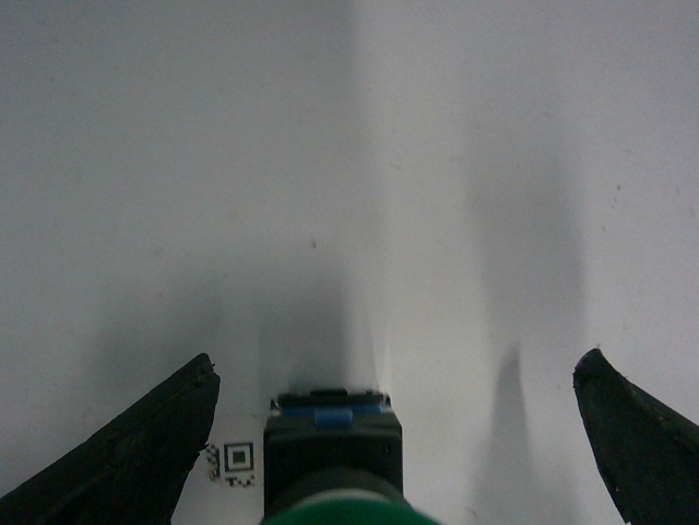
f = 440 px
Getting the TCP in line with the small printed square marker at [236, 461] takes 41 millimetres left and 31 millimetres down.
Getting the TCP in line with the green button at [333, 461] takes 14 millimetres left and 12 millimetres down.
